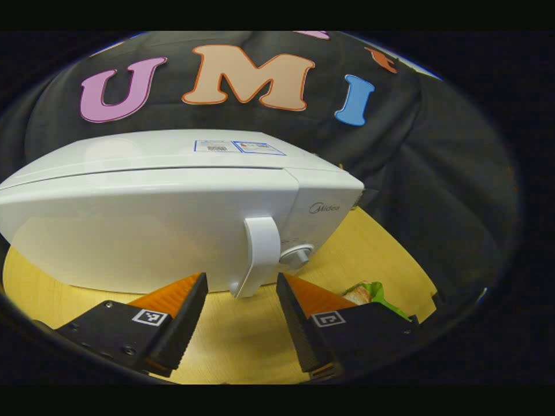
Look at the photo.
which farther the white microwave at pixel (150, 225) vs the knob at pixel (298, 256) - the knob
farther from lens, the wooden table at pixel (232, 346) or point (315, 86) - point (315, 86)
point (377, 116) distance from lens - 605 millimetres
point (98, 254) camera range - 103 millimetres
